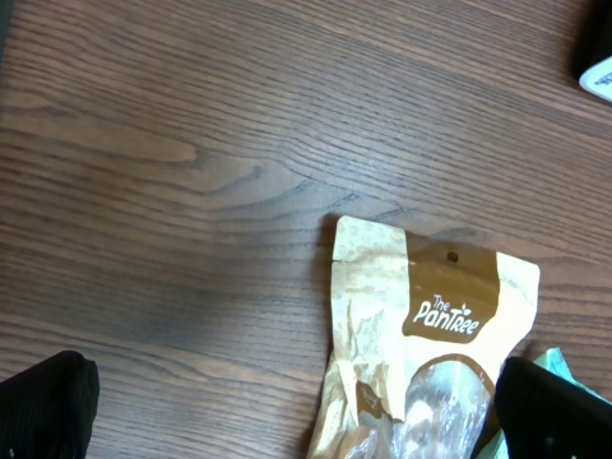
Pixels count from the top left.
(1) What is the depth value of point (545, 175)?
a) 19 inches
b) 11 inches
c) 7 inches
d) 4 inches
Solution: b) 11 inches
(2) How much distance separates the camera from point (87, 232)?
a) 9 inches
b) 18 inches
c) 35 inches
d) 5 inches
Solution: a) 9 inches
(3) How far is point (335, 115) from me, looking through this camera?
a) 6 inches
b) 10 inches
c) 17 inches
Solution: b) 10 inches
(4) 25 inches — is point (417, 63) closer than that to the camera?
a) Yes
b) No
Solution: a) Yes
(5) Could you work out the distance between point (335, 115) and point (407, 328)?
a) 11 inches
b) 2 inches
c) 5 inches
Solution: c) 5 inches
(6) Please tell me the depth of point (321, 397) as seen from the camera.
a) 6 inches
b) 31 inches
c) 18 inches
d) 11 inches
Solution: d) 11 inches
(7) how far away is point (87, 232) from point (321, 397)
a) 7 inches
b) 4 inches
c) 2 inches
d) 14 inches
Solution: a) 7 inches
